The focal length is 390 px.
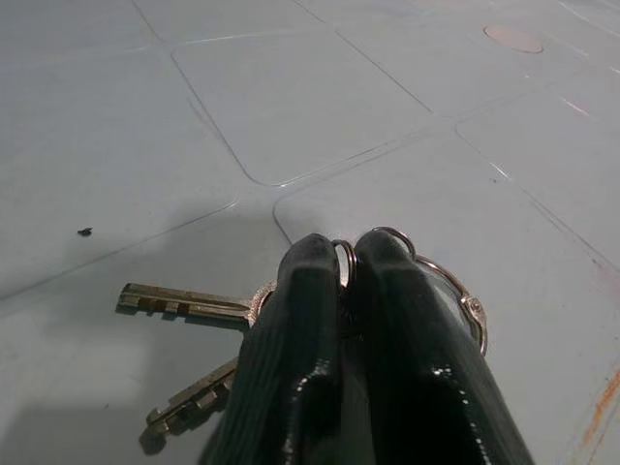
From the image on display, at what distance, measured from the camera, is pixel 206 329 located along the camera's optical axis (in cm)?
10.1

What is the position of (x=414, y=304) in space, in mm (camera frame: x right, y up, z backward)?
(18, -13, -67)

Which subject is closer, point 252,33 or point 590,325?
point 590,325

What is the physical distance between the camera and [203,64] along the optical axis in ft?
0.612

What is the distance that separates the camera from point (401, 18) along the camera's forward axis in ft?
0.961

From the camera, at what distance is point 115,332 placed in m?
0.098

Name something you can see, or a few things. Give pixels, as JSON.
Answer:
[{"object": "ring", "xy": [455, 291]}]

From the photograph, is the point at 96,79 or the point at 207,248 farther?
the point at 96,79

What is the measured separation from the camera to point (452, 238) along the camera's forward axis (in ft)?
0.452

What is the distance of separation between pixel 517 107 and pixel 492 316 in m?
0.159

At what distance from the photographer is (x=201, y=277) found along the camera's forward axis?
0.112 meters

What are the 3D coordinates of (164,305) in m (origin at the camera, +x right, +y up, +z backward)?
(-0.037, -0.020, -0.103)

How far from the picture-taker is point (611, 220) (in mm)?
159

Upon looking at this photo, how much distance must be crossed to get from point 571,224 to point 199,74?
0.171 metres

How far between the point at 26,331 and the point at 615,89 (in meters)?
0.359

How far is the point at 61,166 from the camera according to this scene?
0.133m

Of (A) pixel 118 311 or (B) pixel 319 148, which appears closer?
(A) pixel 118 311

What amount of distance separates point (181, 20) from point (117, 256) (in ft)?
0.531
